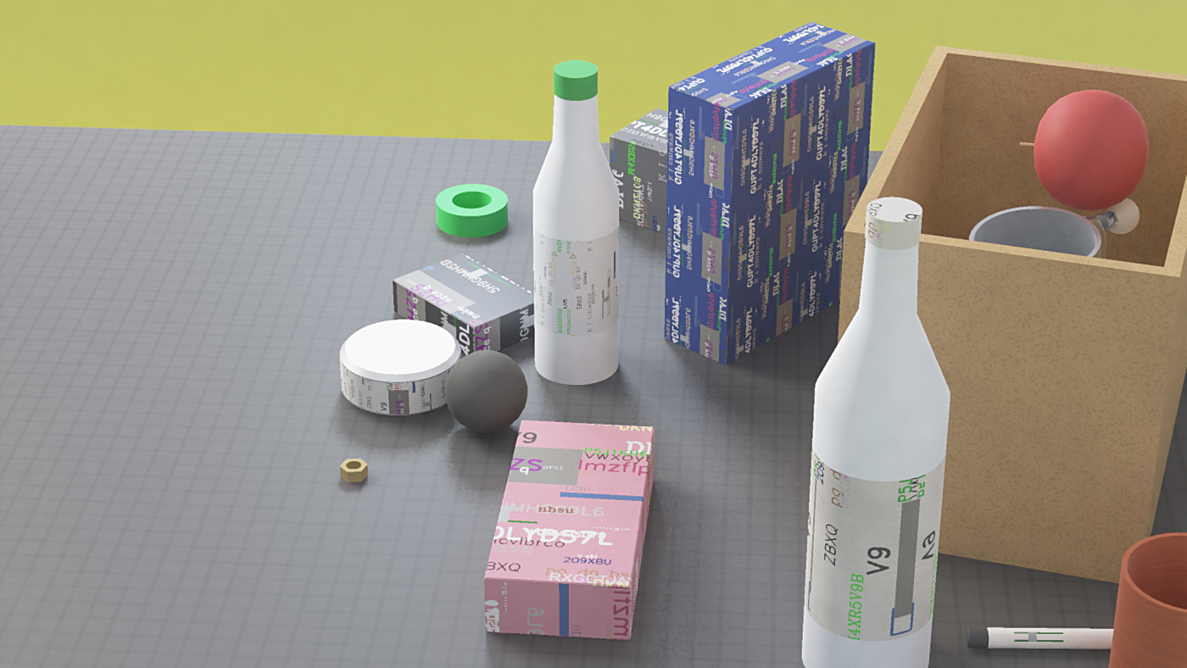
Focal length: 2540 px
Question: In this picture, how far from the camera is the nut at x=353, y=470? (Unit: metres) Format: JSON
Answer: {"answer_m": 1.7}

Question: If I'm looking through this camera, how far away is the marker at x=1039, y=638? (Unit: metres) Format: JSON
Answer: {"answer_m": 1.5}

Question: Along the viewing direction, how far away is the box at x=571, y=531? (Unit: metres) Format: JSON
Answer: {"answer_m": 1.6}

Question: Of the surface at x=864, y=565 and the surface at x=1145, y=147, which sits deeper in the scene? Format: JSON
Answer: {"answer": "surface at x=1145, y=147"}

